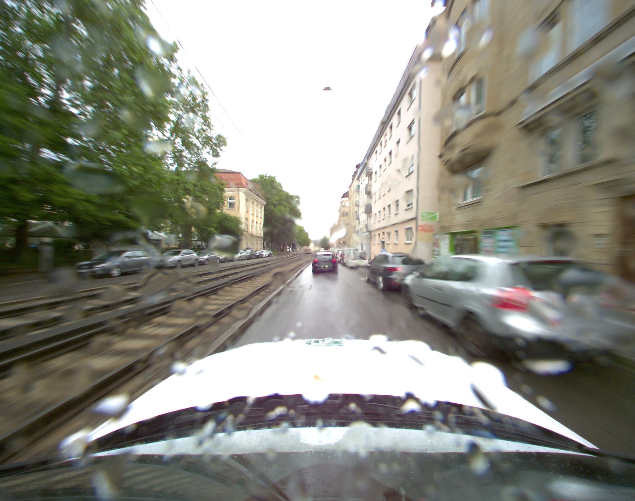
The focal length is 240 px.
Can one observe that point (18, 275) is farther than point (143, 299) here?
Yes

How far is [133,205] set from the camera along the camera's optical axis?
15.5 metres

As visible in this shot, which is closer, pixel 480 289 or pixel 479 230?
pixel 480 289

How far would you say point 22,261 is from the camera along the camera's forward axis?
1399 centimetres

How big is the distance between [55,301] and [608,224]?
45.5ft

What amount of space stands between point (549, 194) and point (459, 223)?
482 centimetres

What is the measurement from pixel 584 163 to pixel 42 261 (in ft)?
84.5

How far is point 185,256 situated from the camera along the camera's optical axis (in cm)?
1992

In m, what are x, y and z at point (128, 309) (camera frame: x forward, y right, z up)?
(5.72, -4.65, -1.43)

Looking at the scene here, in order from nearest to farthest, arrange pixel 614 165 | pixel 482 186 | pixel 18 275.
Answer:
pixel 614 165
pixel 482 186
pixel 18 275

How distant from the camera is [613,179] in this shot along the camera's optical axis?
542cm

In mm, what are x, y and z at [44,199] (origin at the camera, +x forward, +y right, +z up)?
(10739, -12522, 2224)

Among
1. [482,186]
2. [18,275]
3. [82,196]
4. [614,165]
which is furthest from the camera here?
[18,275]

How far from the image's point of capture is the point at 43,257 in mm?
15365

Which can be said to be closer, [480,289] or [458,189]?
[480,289]

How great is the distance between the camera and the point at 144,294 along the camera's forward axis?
8190 mm

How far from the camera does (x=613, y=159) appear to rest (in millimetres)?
5412

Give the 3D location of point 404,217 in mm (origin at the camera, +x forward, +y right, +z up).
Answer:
(19823, 6925, 2593)

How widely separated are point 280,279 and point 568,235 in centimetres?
1085

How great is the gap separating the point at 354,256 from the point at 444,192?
8.49 m

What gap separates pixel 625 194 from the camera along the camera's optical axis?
5403 mm

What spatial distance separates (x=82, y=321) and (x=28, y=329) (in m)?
0.69

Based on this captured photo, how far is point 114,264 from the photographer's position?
1299 centimetres
